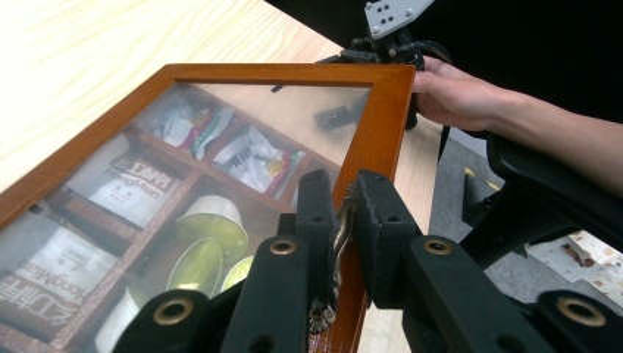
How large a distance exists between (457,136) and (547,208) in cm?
158.4

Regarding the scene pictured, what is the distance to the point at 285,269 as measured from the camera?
0.215 ft

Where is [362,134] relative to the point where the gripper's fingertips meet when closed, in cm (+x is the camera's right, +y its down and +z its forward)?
(2.0, -3.1, 7.3)

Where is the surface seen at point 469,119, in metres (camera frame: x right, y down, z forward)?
(0.184, -0.065, 0.366)

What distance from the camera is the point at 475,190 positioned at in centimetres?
159.7

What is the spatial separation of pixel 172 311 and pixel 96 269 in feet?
0.443

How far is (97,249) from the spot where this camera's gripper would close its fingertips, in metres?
0.142

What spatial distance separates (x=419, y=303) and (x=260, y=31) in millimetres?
441

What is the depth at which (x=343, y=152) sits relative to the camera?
187mm

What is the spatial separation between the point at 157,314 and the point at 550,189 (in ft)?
1.404

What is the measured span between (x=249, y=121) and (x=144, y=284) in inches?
4.80

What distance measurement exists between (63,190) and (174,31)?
25.5 centimetres

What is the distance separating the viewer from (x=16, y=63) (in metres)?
0.273

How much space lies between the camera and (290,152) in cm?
20.0

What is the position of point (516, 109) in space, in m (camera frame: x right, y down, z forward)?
(0.228, -0.073, 0.349)

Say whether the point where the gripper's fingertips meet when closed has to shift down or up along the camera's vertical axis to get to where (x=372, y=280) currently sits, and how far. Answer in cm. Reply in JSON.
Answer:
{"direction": "down", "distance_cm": 2.1}

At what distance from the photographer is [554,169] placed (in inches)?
14.74

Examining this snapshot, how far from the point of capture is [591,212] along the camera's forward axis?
0.363 m

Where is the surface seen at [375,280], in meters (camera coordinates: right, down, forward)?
(0.017, 0.027, 0.082)

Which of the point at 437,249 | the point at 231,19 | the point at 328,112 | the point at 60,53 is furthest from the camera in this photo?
the point at 231,19

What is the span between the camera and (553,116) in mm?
355

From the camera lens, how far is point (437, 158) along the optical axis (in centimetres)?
43.3

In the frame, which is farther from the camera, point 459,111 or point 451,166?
point 451,166

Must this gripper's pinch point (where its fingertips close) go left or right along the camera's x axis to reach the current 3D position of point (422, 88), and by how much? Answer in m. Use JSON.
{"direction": "right", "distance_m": 0.106}

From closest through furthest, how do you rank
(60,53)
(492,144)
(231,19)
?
1. (60,53)
2. (492,144)
3. (231,19)

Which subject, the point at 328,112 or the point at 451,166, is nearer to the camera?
the point at 328,112
